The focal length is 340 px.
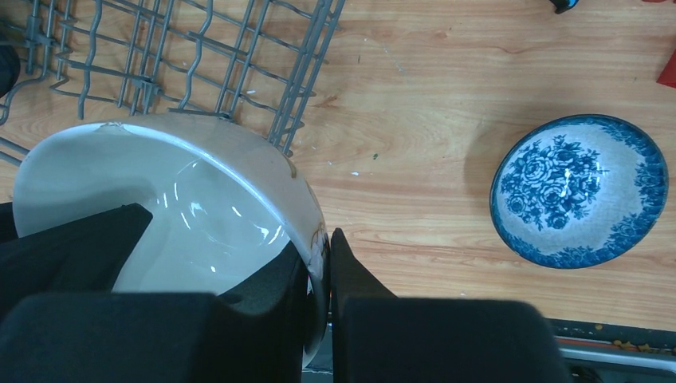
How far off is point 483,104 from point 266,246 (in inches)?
9.10

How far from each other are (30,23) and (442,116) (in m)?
0.404

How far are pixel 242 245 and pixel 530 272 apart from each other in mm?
290

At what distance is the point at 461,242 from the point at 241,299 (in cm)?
29.8

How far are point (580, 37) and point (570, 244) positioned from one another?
16.7 cm

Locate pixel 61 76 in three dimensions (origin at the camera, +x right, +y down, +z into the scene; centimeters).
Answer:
(-27.9, -11.5, 34.7)

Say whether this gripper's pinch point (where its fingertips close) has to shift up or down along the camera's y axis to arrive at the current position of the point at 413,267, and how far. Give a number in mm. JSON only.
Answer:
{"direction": "down", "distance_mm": 60}

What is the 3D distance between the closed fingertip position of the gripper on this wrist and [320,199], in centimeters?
19.3

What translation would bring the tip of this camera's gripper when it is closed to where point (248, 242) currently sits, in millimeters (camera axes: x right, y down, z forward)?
(-37, 6, 20)

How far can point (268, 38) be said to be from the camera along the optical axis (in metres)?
0.302

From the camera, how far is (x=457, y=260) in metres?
0.338

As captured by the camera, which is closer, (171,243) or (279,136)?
(171,243)

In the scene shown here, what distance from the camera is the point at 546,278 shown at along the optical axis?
329 mm

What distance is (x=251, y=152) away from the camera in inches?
4.15

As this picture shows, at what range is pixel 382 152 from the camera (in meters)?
0.321

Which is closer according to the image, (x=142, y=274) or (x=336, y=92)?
(x=142, y=274)

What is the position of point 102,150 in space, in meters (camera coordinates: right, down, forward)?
(-0.081, -0.014, 0.118)

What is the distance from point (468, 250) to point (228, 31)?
1.004 feet

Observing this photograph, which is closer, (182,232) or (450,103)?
(182,232)

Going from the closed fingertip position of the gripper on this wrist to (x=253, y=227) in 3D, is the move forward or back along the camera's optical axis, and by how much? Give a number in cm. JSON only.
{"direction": "forward", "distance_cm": 1.9}

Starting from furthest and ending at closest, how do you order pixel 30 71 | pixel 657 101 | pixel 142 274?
pixel 30 71
pixel 657 101
pixel 142 274

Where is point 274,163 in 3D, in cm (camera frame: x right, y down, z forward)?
(-1.9, -0.8, 11.0)

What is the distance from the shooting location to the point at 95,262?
0.464 feet

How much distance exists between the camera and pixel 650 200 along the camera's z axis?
249 mm

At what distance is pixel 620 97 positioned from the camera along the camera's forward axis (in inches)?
11.01

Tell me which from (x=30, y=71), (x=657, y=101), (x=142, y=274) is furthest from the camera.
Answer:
(x=30, y=71)

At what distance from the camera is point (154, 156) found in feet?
0.463
